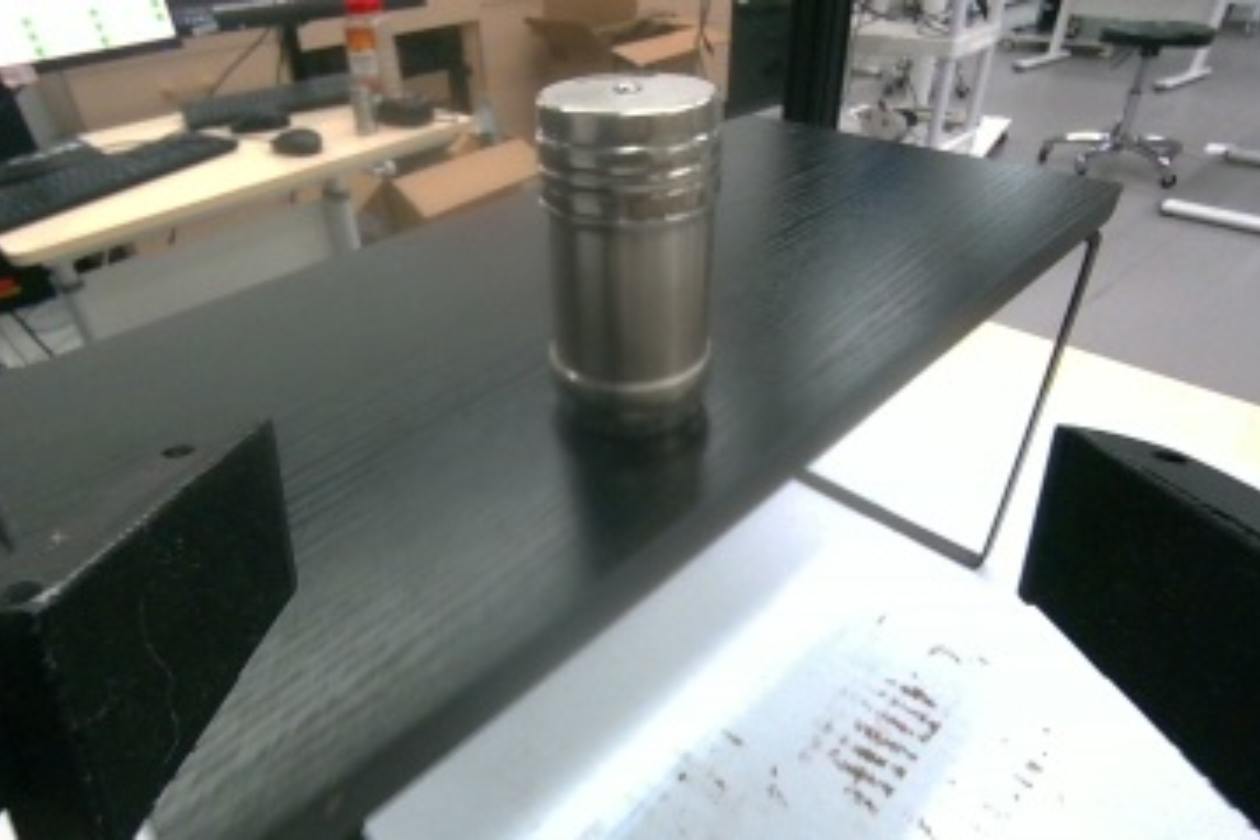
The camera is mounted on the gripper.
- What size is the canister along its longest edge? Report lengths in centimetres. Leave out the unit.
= 8.1
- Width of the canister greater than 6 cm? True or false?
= False.
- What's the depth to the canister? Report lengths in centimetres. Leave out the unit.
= 16.4
